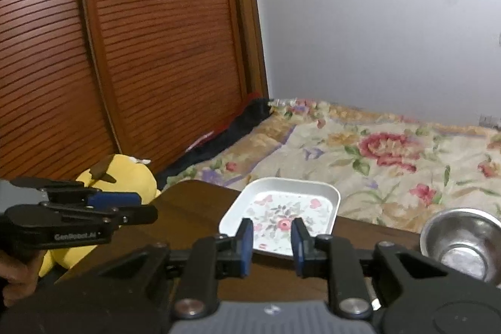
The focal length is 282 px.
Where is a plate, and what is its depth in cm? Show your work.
Position in the image: (283, 210)
Endpoints: (229, 207), (333, 225)
Size in pixels = sqrt((333 - 229)^2 + (225 - 207)^2) = 106 px
Physical size: about 14.7 cm
Depth = focal length * physical size / size in pixels = 282 * 14.7 / 106 = 39.1 cm
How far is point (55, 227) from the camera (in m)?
0.138
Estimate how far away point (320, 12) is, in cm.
186.2
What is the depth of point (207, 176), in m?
0.923
